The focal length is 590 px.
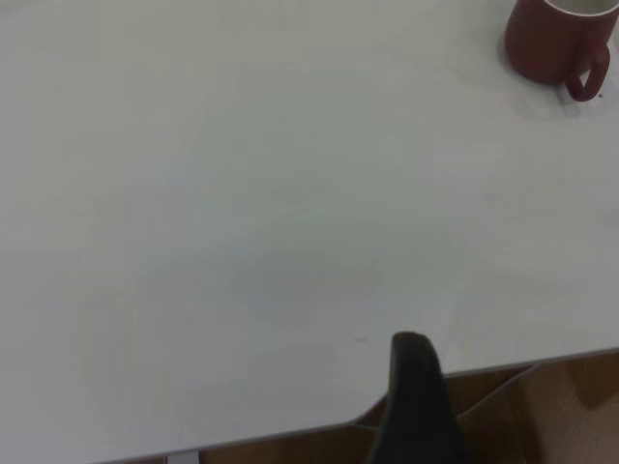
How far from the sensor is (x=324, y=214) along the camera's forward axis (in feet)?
1.759

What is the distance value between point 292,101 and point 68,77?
22.8 centimetres

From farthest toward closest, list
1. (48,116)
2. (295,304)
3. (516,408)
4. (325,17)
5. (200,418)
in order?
(516,408), (325,17), (48,116), (295,304), (200,418)

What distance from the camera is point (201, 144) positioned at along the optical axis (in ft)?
1.863

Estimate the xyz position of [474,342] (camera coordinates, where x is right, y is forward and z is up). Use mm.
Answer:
(129, 486, -85)

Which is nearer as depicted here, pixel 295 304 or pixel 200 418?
pixel 200 418

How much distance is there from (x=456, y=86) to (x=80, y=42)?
0.389 metres

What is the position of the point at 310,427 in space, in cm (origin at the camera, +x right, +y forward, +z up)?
(-0.4, 45.8, -14.6)

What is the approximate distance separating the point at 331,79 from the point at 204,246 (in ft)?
0.713

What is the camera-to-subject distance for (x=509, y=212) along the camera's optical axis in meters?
0.537

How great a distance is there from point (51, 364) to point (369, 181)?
31.2cm

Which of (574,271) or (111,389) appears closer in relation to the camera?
(111,389)

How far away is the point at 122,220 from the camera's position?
53.3 cm

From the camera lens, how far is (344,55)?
24.19 inches

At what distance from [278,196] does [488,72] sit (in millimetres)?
254

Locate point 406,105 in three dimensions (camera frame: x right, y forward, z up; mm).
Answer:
(89, 587, 132)

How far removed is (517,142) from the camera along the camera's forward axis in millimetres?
568

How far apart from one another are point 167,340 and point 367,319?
0.165m

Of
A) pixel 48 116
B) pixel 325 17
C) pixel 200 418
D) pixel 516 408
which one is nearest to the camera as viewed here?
pixel 200 418

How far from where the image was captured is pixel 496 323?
49.2cm

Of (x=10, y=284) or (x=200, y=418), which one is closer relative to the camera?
(x=200, y=418)

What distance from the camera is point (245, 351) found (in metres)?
0.483

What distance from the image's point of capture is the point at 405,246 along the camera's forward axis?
1.712ft
